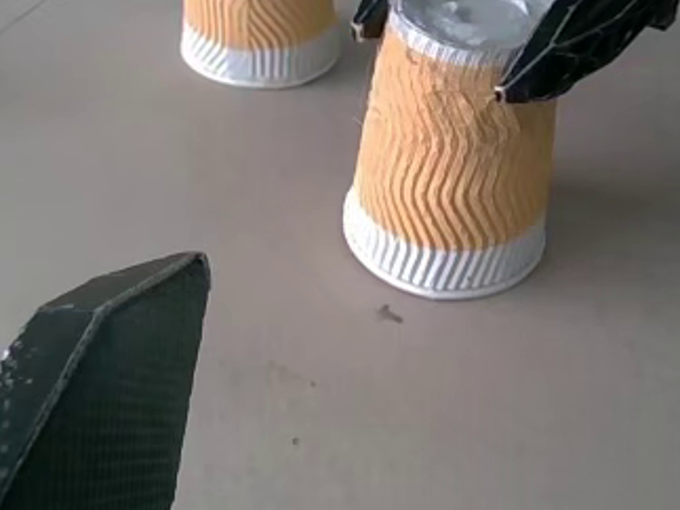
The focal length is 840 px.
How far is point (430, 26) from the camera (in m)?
0.233
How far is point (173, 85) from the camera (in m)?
0.350
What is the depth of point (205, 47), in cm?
35.4
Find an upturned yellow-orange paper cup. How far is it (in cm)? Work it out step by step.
Location: (451, 159)
Endpoints: (364, 120), (552, 141)
Span in the image = √((552 − 364)² + (141 − 120)²) = 189 px
Real span ≈ 5.9 cm
Depth = focal length × real span ÷ span in the image = 840 × 5.9 ÷ 189 = 26.2 cm
